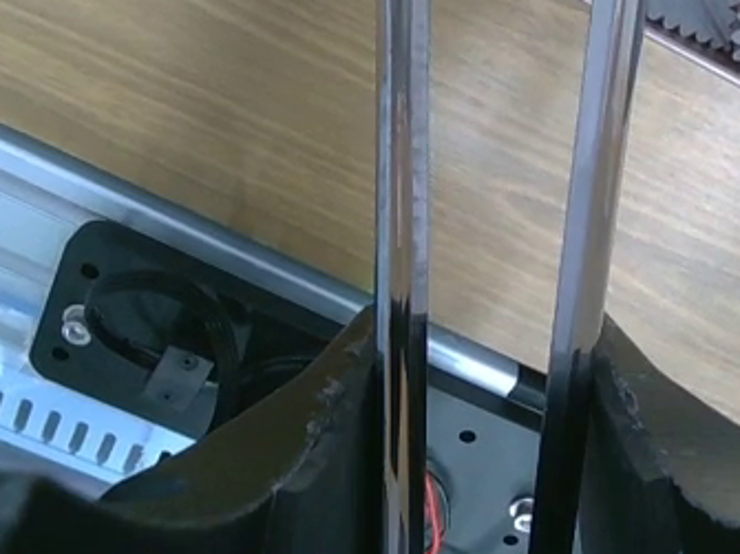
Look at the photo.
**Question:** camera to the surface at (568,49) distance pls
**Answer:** ~239 millimetres

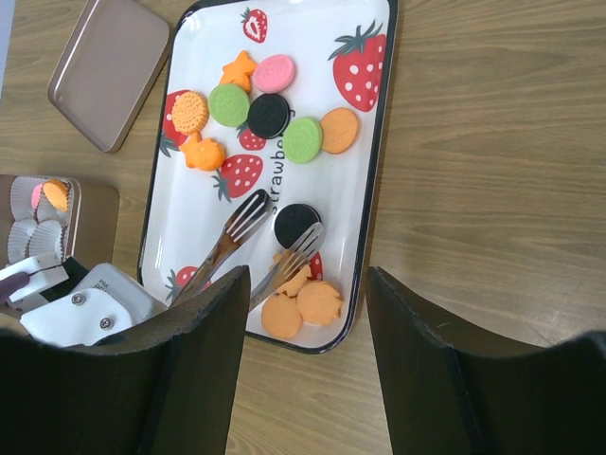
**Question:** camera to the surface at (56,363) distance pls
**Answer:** ~42 millimetres

